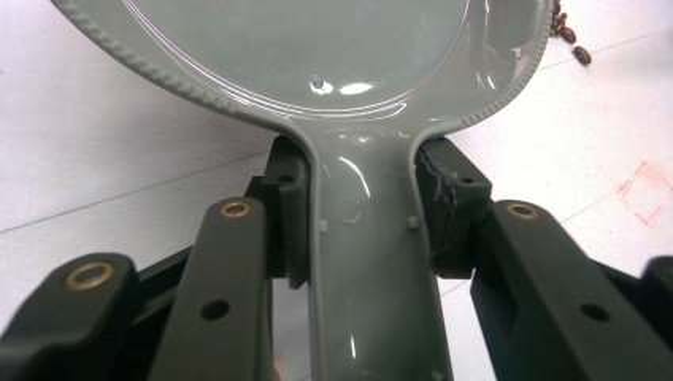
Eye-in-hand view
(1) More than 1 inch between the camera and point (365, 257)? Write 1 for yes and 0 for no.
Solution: 1
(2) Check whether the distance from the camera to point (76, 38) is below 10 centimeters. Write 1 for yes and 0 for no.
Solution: 0
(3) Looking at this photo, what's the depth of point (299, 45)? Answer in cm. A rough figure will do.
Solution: 13 centimeters
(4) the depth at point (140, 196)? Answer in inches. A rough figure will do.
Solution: 5 inches
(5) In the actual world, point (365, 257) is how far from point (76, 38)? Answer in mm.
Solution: 169 millimeters
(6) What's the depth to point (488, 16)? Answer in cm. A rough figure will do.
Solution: 15 centimeters
